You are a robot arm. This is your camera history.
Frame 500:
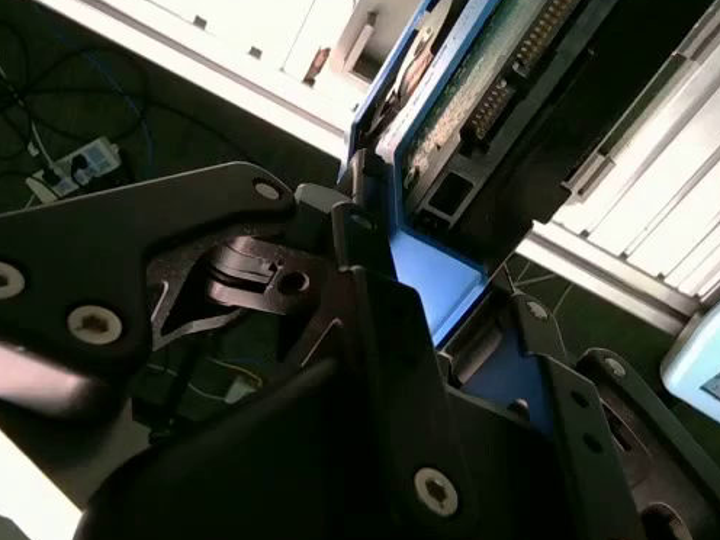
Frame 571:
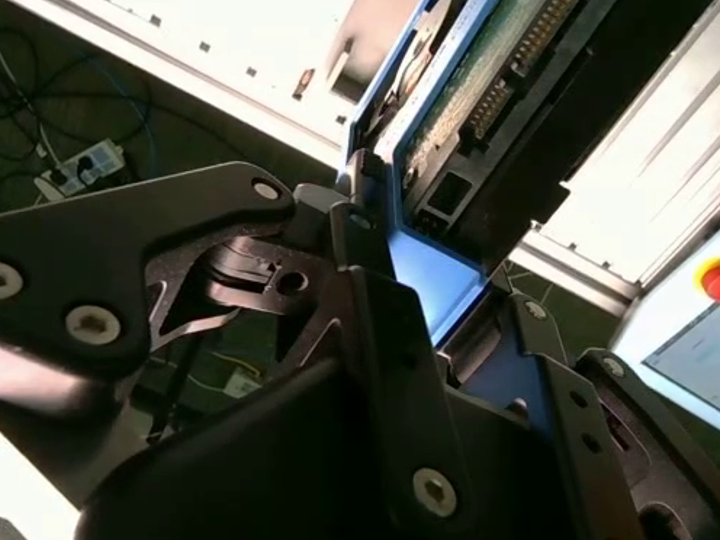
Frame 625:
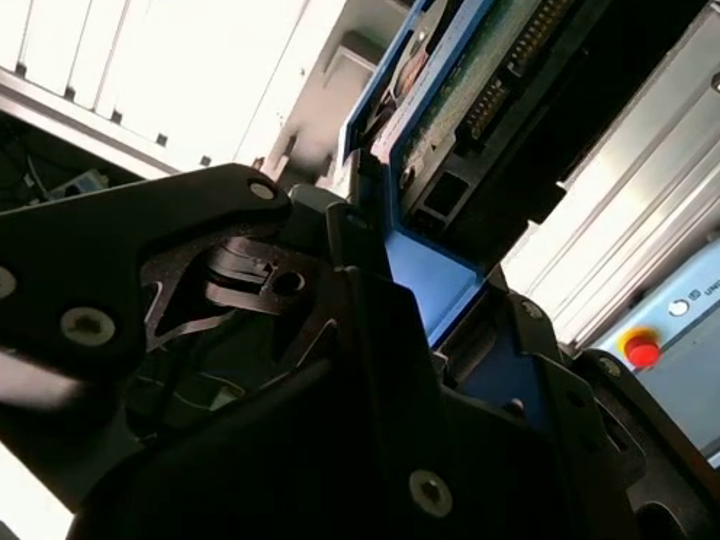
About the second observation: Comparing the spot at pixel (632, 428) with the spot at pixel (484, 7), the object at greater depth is the spot at pixel (484, 7).
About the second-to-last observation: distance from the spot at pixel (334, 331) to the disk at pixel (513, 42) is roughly 7 cm
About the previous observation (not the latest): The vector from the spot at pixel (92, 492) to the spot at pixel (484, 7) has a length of 13 cm.
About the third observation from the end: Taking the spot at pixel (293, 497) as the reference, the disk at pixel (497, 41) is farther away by 6 cm.
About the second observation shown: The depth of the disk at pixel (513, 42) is 12 cm.
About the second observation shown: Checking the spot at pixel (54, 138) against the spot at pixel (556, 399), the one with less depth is the spot at pixel (556, 399).
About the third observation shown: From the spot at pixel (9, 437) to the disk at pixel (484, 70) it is 11 cm.
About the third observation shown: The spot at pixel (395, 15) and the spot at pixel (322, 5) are 5 cm apart.
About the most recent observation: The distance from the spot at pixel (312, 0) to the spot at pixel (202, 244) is 38 cm.
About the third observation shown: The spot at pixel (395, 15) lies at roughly 41 cm from the camera.
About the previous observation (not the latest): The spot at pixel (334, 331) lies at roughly 9 cm from the camera.
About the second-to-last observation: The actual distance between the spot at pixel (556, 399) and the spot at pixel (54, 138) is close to 152 cm.
